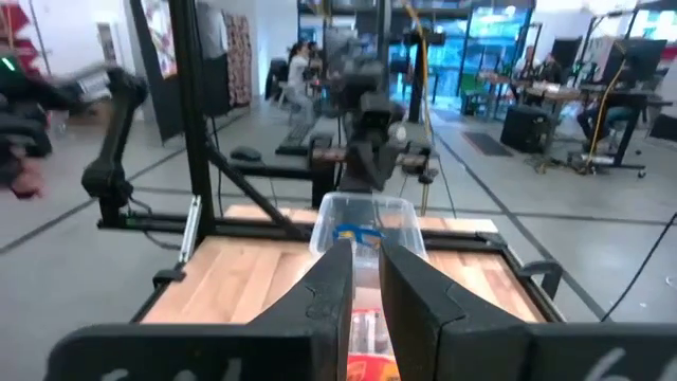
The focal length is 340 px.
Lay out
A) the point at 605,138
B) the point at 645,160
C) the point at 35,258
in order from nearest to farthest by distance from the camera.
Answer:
1. the point at 35,258
2. the point at 605,138
3. the point at 645,160

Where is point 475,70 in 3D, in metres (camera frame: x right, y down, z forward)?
(2.173, -1.897, 5.290)

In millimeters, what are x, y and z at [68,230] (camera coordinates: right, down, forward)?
(-1870, 264, 2366)

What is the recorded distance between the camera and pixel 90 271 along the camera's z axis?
197.5 cm

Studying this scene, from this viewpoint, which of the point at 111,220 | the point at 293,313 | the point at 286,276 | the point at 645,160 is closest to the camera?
the point at 293,313

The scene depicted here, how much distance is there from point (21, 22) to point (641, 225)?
6.48 metres

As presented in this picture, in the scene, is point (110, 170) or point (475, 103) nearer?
point (110, 170)

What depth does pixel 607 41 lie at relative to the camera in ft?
12.99

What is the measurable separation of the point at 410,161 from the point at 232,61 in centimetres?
550.9

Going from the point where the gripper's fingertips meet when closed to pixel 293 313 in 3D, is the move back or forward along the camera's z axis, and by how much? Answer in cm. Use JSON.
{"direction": "back", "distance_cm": 4.9}

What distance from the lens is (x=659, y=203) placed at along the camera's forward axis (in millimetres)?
3373

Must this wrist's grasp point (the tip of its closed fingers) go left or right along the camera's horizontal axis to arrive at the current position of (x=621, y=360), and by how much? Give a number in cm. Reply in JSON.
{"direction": "right", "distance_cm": 2.0}

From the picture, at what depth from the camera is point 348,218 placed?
0.74 meters

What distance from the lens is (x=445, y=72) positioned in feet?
17.94

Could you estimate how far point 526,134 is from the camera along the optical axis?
4.77 metres

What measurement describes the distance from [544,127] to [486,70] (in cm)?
129.6

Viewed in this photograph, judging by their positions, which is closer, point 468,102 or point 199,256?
point 199,256

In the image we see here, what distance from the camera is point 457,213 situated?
297.7 centimetres

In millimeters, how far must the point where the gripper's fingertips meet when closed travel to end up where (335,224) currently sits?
618

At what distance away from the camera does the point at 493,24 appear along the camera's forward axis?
16.371 feet

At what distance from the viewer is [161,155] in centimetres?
397.0

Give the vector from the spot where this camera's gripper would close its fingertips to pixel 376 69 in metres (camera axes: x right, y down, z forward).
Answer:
(0.049, -0.202, 0.399)

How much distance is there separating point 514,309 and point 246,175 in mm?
879

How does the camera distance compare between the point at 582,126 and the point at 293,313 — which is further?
the point at 582,126

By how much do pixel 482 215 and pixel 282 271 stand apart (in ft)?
8.69

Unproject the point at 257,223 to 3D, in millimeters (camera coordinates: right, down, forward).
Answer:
(-202, 81, 884)

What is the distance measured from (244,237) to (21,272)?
76.44 inches
